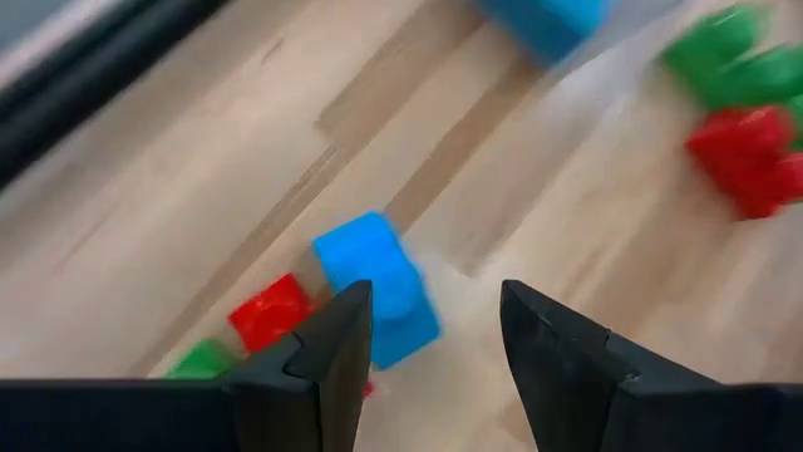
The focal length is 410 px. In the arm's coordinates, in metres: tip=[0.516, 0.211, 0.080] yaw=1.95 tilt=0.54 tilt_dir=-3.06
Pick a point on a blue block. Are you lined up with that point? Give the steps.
Blue block: at (358, 250)
Going straight down, the gripper lands at: (409, 299)
Offset right in the image: about -0.020 m
Offset up in the image: about 0.019 m
Image right, in the arm's axes = (cos(yaw), sin(yaw)) = (cos(1.95), sin(1.95)) = (-0.370, 0.929)
Image up, in the arm's axes = (-sin(yaw), cos(yaw)) = (-0.929, -0.370)
Move = offset right * image right + offset up * image up = -0.020 * (-0.370, 0.929) + 0.019 * (-0.929, -0.370) = (-0.010, -0.026) m
New position = tip + move = (0.516, 0.211) + (-0.010, -0.026) = (0.506, 0.185) m
Distance to move = sqrt((-0.010)^2 + (-0.026)^2) = 0.028 m
Lined up (within 0.02 m)? 0.028 >= 0.02, so no
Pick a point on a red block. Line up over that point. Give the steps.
Red block: at (271, 313)
Going straight down, the gripper lands at: (409, 299)
Offset right in the image: about -0.053 m
Offset up in the image: about -0.006 m
Image right, in the arm's axes = (cos(yaw), sin(yaw)) = (cos(1.95), sin(1.95)) = (-0.370, 0.929)
Image up, in the arm's axes = (-sin(yaw), cos(yaw)) = (-0.929, -0.370)
Move = offset right * image right + offset up * image up = -0.053 * (-0.370, 0.929) + (-0.006) * (-0.929, -0.370) = (0.025, -0.047) m
New position = tip + move = (0.516, 0.211) + (0.025, -0.047) = (0.541, 0.164) m
Distance to move = sqrt(0.025^2 + (-0.047)^2) = 0.053 m
Already lined up (within 0.02 m)? 0.053 >= 0.02, so no
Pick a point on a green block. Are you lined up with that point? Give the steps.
Green block: at (207, 362)
Going straight down, the gripper lands at: (409, 299)
Offset right in the image: about -0.077 m
Offset up in the image: about -0.024 m
Image right, in the arm's axes = (cos(yaw), sin(yaw)) = (cos(1.95), sin(1.95)) = (-0.370, 0.929)
Image up, in the arm's axes = (-sin(yaw), cos(yaw)) = (-0.929, -0.370)
Move = offset right * image right + offset up * image up = -0.077 * (-0.370, 0.929) + (-0.024) * (-0.929, -0.370) = (0.051, -0.063) m
New position = tip + move = (0.516, 0.211) + (0.051, -0.063) = (0.567, 0.148) m
Distance to move = sqrt(0.051^2 + (-0.063)^2) = 0.081 m
Lined up (within 0.02 m)? 0.081 >= 0.02, so no
